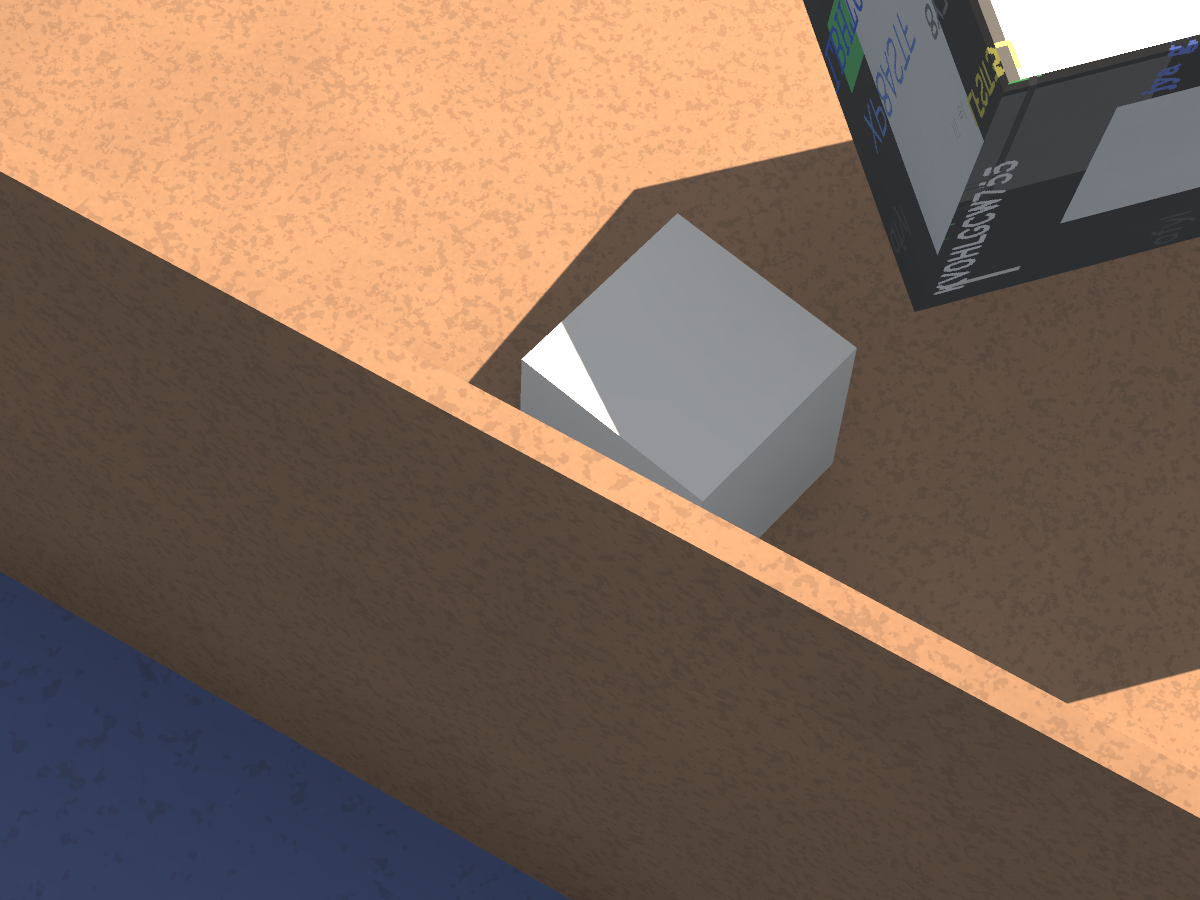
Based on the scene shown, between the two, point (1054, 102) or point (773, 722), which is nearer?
point (773, 722)

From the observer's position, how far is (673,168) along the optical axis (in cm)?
49.3

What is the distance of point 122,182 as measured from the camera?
488 mm

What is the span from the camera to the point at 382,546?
0.373m

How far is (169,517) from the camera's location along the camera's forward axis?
1.322 ft

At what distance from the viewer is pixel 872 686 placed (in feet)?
1.085

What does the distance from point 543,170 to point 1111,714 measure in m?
0.126

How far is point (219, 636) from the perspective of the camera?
0.428 m

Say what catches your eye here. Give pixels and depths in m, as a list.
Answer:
- cube (697,379): 0.434 m

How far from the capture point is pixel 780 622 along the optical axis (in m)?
0.331

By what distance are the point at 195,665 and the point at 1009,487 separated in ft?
0.413

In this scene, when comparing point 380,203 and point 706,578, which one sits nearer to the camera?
point 706,578

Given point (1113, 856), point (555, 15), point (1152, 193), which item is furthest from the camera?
point (555, 15)

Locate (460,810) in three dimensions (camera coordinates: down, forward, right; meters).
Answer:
(0.051, 0.430, -0.020)

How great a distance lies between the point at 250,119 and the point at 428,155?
3.0 centimetres

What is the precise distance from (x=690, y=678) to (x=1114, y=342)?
150 millimetres

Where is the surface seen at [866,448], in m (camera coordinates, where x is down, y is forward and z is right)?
(0.000, 0.469, 0.041)

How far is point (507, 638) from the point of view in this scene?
0.374 m
